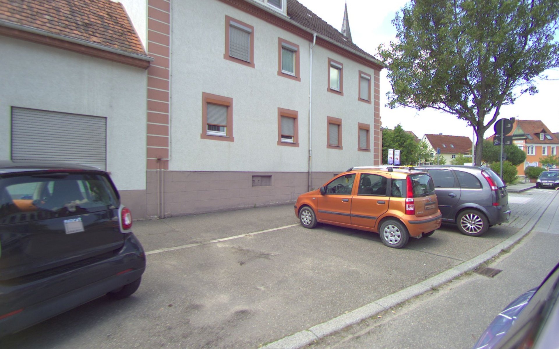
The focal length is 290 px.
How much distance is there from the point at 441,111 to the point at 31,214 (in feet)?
35.3

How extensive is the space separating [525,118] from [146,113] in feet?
275

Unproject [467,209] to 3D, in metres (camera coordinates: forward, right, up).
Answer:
(6.81, 4.52, -0.86)

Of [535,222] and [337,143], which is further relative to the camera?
[337,143]

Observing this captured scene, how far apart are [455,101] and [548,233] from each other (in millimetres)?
5425

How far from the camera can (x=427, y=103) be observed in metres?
9.51

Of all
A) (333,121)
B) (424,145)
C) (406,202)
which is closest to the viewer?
(406,202)

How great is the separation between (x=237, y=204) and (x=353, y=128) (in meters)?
7.84

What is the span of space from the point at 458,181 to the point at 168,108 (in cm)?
797

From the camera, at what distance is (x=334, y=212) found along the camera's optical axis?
6696mm

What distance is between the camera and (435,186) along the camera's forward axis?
20.1 feet

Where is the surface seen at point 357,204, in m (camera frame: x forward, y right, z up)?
(6.26, 1.77, -0.69)

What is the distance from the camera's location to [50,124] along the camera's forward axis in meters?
6.71

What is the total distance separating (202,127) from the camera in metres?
9.25

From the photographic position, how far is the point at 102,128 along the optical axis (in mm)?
7414

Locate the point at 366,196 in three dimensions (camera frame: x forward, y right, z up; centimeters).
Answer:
(614, 192, -52)

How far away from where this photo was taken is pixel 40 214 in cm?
242

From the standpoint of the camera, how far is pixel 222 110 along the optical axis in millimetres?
9853

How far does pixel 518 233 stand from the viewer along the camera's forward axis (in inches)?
272

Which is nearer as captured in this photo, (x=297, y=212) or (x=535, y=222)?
(x=297, y=212)

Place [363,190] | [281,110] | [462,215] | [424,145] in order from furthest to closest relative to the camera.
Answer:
1. [424,145]
2. [281,110]
3. [462,215]
4. [363,190]

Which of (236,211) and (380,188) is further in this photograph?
(236,211)

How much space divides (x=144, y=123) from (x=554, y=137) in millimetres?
83596
